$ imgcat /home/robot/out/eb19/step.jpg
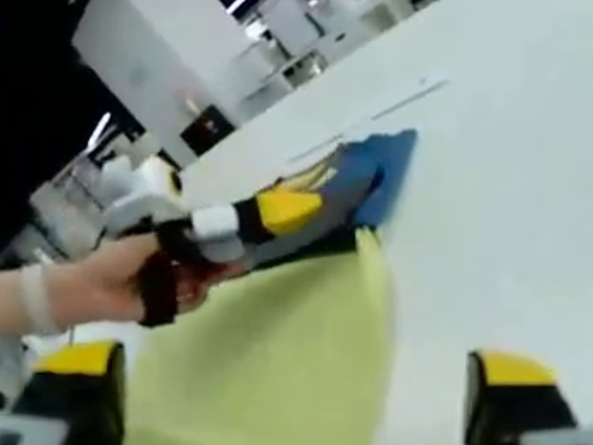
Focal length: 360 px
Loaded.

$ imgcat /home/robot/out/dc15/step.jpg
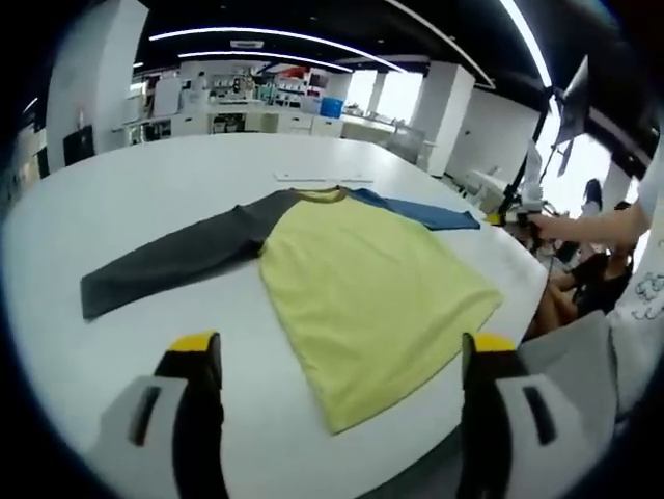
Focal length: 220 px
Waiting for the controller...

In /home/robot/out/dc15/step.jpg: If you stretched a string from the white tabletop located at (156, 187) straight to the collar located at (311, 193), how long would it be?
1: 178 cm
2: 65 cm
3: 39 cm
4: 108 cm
3: 39 cm
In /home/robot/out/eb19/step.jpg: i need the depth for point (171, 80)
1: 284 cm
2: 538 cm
1: 284 cm
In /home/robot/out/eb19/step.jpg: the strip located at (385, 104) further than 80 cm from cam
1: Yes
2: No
2: No
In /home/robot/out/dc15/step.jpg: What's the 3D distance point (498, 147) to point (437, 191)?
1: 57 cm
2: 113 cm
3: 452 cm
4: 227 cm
3: 452 cm
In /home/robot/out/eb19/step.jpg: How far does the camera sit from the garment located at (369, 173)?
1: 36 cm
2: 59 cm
1: 36 cm
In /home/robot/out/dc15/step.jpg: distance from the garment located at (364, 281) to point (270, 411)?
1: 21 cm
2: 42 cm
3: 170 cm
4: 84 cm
1: 21 cm
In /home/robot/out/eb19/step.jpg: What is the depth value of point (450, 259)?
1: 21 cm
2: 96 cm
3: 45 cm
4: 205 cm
1: 21 cm
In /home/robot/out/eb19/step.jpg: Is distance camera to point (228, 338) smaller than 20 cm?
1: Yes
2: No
2: No
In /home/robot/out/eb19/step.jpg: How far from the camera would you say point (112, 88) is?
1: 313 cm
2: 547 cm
1: 313 cm
